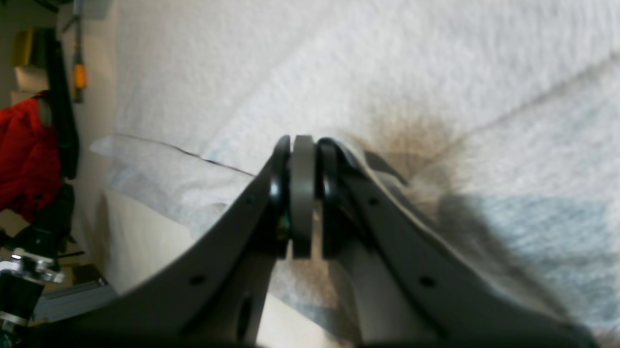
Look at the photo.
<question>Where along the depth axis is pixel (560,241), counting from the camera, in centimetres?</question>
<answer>9.2 centimetres</answer>
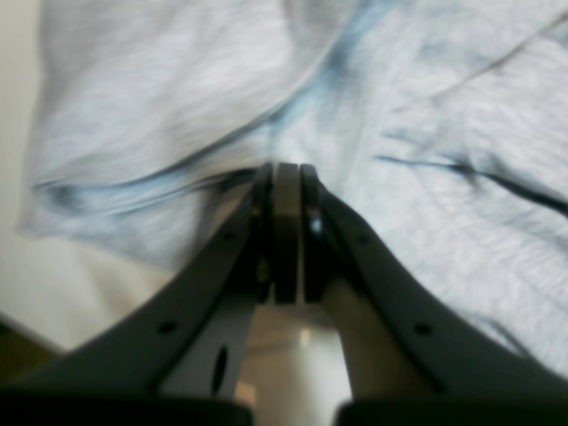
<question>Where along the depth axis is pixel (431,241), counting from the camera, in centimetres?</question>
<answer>13.8 centimetres</answer>
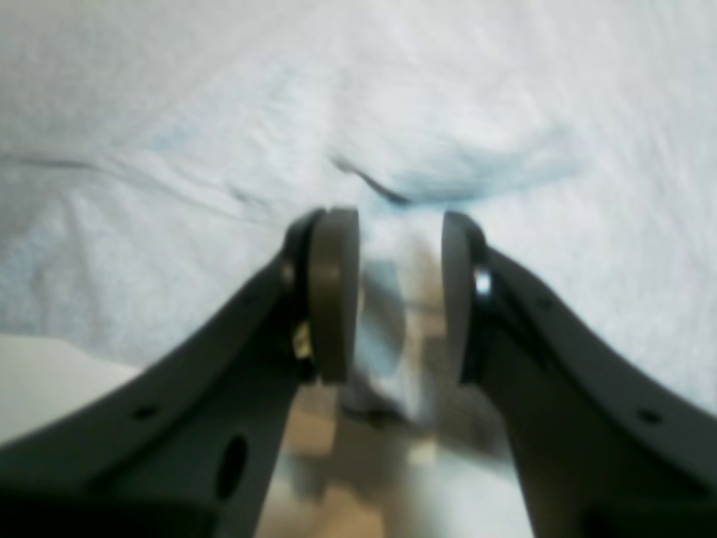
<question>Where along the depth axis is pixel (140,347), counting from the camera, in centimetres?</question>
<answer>24.7 centimetres</answer>
